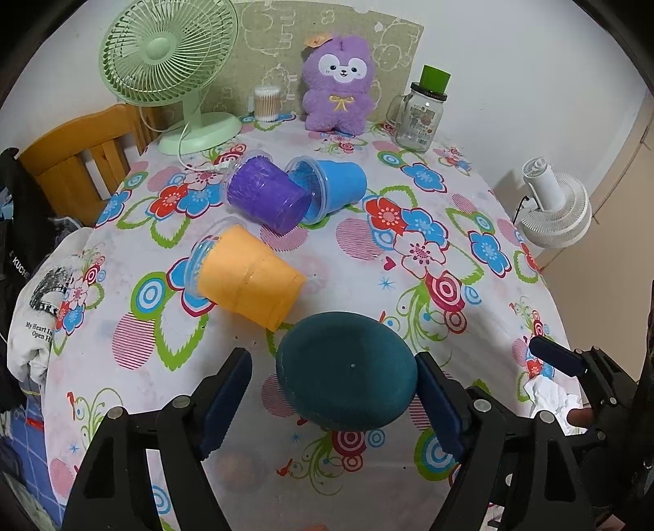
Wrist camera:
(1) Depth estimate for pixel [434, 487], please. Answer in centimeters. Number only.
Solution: 15.1
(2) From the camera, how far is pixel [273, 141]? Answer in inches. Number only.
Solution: 15.1
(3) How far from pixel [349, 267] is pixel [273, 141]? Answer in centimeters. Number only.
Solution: 29.1
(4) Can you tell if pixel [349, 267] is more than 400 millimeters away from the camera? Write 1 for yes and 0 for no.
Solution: 0
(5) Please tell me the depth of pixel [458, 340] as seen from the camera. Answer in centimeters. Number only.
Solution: 23.0
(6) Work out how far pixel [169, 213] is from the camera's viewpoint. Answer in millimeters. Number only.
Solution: 269
